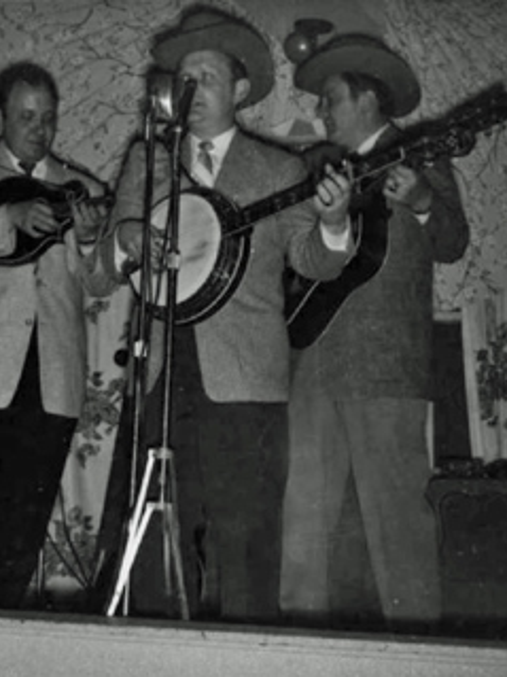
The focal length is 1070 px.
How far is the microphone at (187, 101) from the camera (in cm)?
280.2
